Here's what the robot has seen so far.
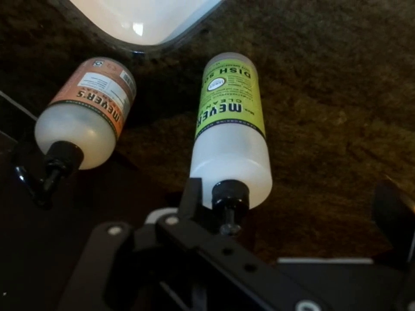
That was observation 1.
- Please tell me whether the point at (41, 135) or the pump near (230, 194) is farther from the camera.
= point at (41, 135)
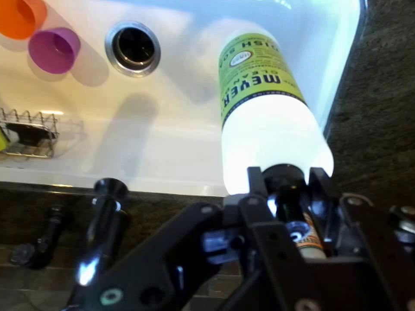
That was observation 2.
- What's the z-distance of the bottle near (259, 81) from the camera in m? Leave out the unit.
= 0.200
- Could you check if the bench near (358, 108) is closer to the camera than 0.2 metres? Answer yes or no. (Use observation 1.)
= No
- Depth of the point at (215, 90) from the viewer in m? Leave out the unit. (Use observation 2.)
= 0.718
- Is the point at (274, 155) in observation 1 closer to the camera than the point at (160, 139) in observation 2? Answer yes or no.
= Yes
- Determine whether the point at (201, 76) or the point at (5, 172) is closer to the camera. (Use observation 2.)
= point at (5, 172)
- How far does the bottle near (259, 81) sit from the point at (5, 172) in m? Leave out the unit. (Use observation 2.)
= 0.568
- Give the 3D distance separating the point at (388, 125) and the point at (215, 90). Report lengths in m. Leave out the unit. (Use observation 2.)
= 0.364
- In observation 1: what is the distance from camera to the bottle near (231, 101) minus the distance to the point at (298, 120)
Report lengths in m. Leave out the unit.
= -0.133
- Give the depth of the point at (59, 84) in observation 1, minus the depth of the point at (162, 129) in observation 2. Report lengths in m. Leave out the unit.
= -0.354
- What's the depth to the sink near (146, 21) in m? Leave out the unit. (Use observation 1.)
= 0.354
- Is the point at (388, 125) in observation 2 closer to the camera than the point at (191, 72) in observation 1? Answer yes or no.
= No
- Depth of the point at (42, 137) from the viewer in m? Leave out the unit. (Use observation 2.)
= 0.639
